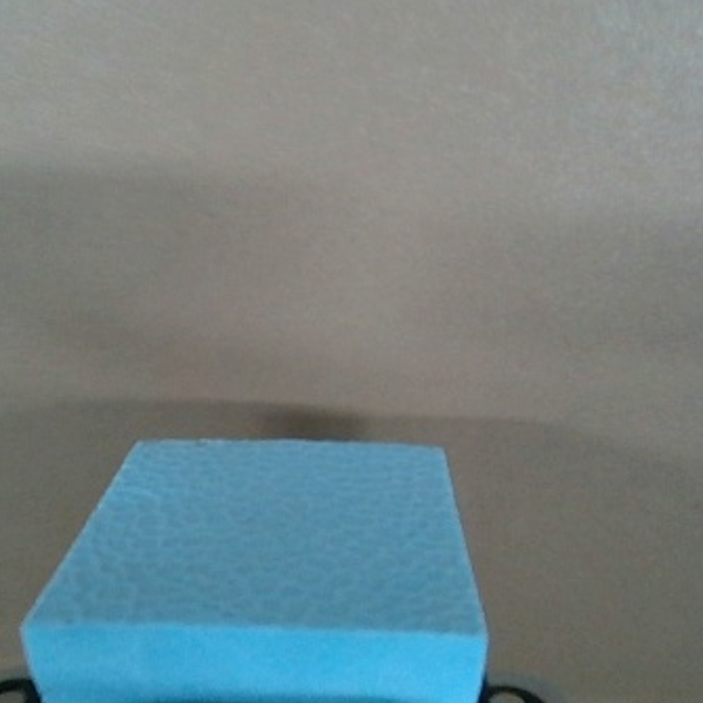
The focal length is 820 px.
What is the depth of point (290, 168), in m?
0.169
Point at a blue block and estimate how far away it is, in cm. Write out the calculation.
Pixel: (267, 576)
Opposite edges: (54, 577), (473, 583)
Span in the image = sqrt((473 - 54)^2 + (583 - 577)^2) = 419 px
Physical span ≈ 6.0 cm
Distance = focal length * physical span / span in the image = 820 * 6.0 / 419 = 11.7 cm
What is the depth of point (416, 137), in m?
0.167
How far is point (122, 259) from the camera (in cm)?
17.5
